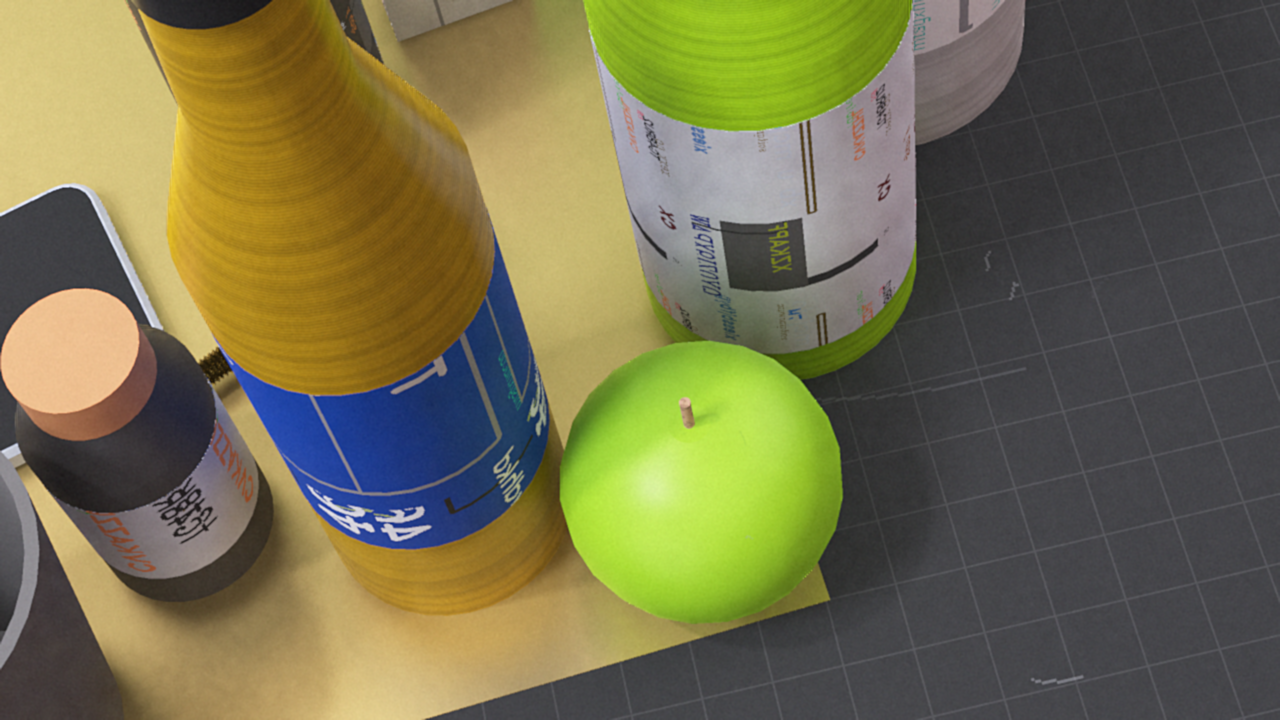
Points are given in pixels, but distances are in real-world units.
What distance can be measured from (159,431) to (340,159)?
0.396 feet

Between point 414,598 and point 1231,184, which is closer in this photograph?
point 414,598

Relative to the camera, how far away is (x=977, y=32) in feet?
1.857

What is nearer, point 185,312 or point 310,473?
point 310,473

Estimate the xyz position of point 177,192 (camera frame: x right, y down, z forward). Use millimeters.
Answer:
(-85, -31, 424)

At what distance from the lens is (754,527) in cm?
49.7

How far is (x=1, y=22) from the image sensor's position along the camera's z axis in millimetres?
649

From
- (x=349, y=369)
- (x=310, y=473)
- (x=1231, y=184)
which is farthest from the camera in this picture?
(x=1231, y=184)

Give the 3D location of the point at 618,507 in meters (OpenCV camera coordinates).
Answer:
(-0.005, 0.032, 0.501)

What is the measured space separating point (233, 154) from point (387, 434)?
0.084 meters

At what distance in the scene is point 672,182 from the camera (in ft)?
1.637

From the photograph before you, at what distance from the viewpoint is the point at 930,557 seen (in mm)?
543

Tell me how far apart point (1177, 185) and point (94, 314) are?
0.269m

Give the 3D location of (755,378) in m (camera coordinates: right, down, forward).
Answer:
(0.025, 0.004, 0.509)

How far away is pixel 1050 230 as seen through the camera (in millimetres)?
581

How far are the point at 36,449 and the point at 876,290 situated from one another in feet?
0.642

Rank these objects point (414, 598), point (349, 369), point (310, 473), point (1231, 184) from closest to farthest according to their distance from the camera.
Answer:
point (349, 369) < point (310, 473) < point (414, 598) < point (1231, 184)

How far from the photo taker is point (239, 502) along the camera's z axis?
542 millimetres

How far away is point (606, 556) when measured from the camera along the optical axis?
0.508 m

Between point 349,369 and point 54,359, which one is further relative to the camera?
point 54,359

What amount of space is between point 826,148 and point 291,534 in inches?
6.75

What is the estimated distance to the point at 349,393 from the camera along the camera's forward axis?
1.470ft

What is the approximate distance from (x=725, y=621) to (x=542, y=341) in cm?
9.8
